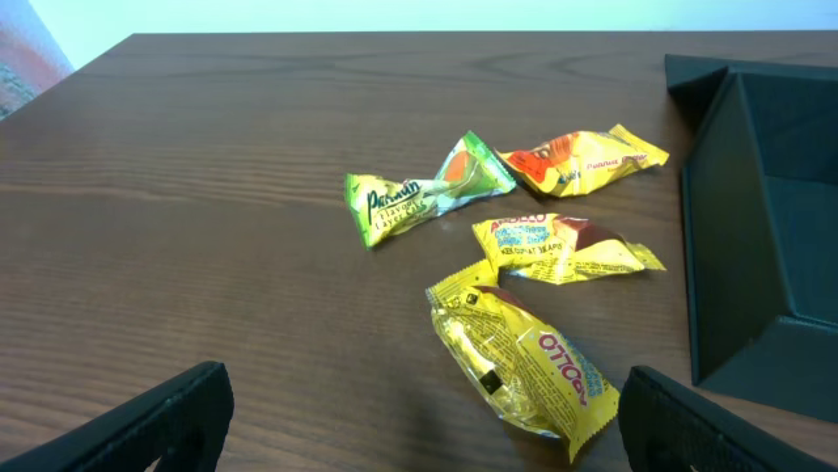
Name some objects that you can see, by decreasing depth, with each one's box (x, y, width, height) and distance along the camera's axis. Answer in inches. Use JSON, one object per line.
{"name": "yellow candy wrapper", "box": [499, 125, 170, 72], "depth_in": 12.2}
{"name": "yellow candy wrapper", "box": [344, 131, 172, 117], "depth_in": 11.5}
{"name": "yellow candy wrapper", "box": [473, 214, 192, 71], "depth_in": 10.4}
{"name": "black plastic bin", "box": [665, 56, 173, 366], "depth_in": 8.2}
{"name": "yellow candy wrapper", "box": [427, 260, 192, 202], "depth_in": 8.1}

